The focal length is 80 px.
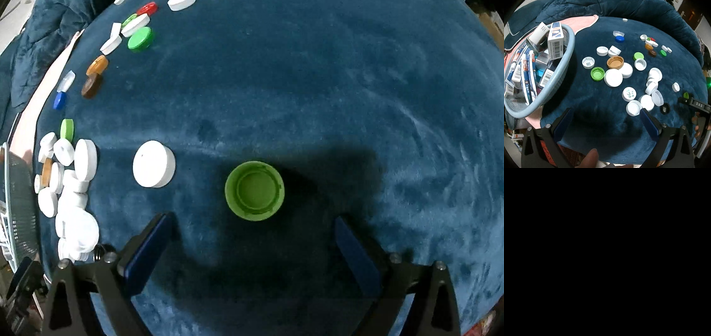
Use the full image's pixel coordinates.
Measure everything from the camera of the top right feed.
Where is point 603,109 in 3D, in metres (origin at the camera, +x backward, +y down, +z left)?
(-0.148, 0.044, 0.008)

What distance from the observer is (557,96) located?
0.477 feet

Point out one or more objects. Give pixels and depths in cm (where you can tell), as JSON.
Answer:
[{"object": "large white cap", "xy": [613, 79], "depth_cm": 16.0}, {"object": "green cap", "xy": [597, 73], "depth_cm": 17.1}, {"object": "dark blue velvet cloth", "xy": [602, 92], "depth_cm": 16.0}, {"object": "gold cap", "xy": [615, 62], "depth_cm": 18.2}, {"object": "grey-blue mesh basket", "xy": [566, 60]}, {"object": "pink cloth", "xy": [581, 23], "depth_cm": 28.3}]

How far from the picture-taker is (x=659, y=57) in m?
0.221

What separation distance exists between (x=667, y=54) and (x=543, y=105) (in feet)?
1.483

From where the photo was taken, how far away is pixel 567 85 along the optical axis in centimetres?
15.7

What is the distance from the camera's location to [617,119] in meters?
0.143

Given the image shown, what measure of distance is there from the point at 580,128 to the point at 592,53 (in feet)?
0.588

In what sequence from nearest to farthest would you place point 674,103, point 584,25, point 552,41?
point 552,41 → point 674,103 → point 584,25

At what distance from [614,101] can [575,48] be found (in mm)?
181

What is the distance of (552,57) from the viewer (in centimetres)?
9.1

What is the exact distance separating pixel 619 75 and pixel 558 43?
12.7 centimetres

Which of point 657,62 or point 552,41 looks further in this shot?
point 657,62

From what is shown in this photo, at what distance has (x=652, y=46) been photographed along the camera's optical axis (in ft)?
0.784

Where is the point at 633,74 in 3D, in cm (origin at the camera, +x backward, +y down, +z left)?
(-18.5, -2.9, -6.2)

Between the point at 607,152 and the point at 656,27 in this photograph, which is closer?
the point at 607,152

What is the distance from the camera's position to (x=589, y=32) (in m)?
0.238

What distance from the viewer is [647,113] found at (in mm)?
91
